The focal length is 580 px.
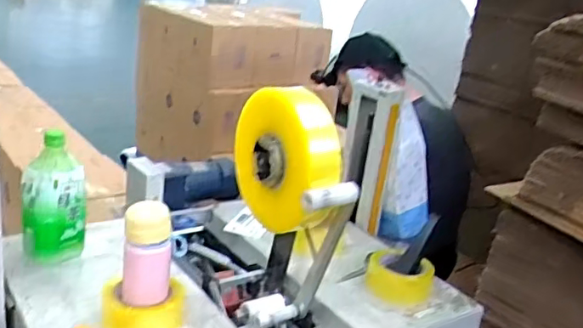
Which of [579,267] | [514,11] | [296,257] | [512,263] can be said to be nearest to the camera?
[296,257]

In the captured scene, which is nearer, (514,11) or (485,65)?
(514,11)

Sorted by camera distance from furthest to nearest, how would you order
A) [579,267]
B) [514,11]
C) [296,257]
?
[514,11] > [579,267] > [296,257]

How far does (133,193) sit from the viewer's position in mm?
1156

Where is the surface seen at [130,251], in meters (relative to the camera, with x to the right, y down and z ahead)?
(-0.215, 0.116, 0.779)

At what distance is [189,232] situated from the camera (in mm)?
1137

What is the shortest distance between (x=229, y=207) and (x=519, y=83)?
39.59 inches

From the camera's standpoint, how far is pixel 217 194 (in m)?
1.252

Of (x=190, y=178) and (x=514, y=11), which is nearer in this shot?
(x=190, y=178)

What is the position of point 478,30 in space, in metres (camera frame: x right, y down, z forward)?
(0.577, -0.412, 1.795)

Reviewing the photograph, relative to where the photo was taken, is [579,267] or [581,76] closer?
[581,76]

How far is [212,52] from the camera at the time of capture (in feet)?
8.461

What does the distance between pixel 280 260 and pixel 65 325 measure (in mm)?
331

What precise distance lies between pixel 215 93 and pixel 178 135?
0.347m

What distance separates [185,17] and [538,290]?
1.970 m

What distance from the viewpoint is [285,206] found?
80.5 centimetres

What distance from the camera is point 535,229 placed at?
3.847 ft

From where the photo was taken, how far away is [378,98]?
3.617 ft

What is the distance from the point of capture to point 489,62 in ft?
5.899

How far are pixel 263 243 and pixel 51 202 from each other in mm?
380

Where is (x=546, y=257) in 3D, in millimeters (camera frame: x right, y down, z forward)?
(516, 190, 1178)

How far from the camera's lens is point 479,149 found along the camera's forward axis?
1.995 m

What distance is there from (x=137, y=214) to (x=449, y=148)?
1.047 meters
